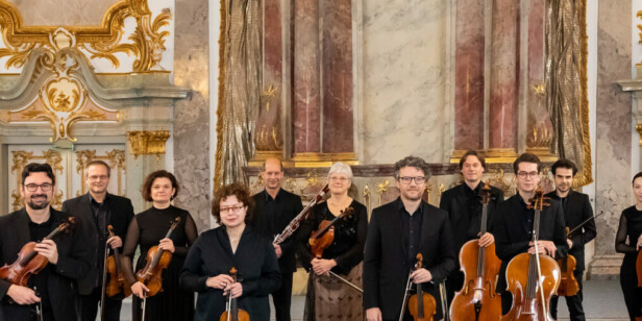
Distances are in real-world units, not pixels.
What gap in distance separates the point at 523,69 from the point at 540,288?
5190 millimetres

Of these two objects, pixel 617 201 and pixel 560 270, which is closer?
pixel 560 270

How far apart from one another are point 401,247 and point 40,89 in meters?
5.95

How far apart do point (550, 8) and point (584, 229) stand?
3.95 m

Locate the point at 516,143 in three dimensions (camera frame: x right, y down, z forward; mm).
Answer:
(2142, -190, 9155)

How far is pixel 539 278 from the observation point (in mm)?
4261

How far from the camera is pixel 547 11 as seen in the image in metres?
9.07

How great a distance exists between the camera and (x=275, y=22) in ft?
30.4

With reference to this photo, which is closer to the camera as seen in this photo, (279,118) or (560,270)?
(560,270)

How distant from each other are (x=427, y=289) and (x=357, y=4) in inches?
230

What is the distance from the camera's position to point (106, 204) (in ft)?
18.6

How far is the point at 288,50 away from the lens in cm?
938

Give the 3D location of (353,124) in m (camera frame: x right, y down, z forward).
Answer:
(0.37, -0.40, 9.46)

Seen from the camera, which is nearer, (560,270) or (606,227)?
(560,270)

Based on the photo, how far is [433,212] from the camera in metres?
4.21

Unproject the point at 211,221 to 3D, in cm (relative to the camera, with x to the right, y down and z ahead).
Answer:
(-115, 65, 913)

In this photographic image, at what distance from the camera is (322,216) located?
214 inches

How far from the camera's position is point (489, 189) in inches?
207

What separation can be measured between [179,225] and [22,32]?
4547 millimetres

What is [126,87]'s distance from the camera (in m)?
8.94

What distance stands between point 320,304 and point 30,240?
2.00 meters
